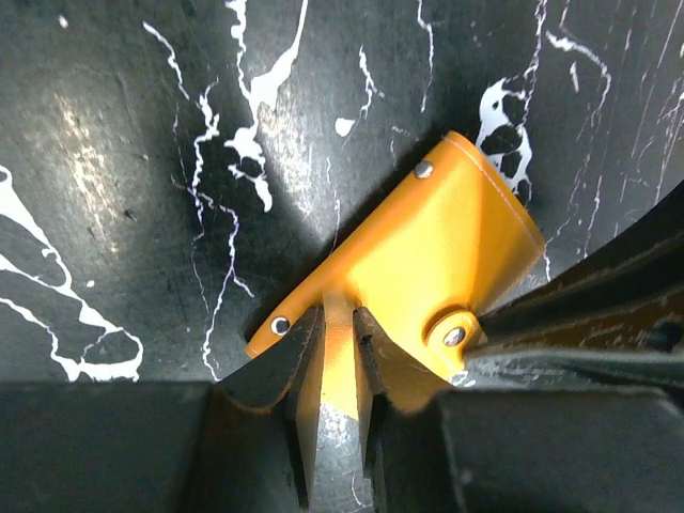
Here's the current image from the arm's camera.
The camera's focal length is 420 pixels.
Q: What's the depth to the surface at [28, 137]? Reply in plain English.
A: It's 106mm away.
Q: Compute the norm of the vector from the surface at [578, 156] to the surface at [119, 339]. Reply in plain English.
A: Looks like 185mm.
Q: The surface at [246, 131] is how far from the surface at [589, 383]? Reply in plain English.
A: Around 129mm.
